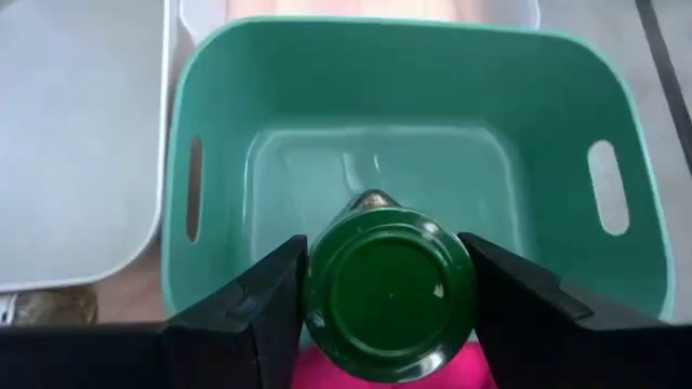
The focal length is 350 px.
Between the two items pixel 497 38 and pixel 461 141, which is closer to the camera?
pixel 497 38

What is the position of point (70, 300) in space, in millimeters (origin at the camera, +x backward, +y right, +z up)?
(-172, -135, -52)

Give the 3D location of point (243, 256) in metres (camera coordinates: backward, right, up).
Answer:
(-0.202, -0.058, -0.036)

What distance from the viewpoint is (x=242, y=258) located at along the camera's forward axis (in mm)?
202

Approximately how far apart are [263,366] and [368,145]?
0.176m

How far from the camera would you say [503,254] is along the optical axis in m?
0.090

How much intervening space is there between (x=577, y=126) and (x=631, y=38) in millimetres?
1586

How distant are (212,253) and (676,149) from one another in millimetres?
1618

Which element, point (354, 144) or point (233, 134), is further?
point (354, 144)

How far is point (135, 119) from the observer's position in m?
0.218

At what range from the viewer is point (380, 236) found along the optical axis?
86 mm

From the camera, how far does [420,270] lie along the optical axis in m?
0.087

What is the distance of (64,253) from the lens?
195 mm

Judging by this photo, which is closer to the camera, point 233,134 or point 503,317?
point 503,317

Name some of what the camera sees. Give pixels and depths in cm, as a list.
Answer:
- small round green-lidded spice jar [389,291]: 8.7 cm
- teal plastic bin [217,130]: 17.9 cm

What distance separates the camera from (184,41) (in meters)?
0.164

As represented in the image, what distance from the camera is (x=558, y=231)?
0.639 feet

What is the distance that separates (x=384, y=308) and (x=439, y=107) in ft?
0.534
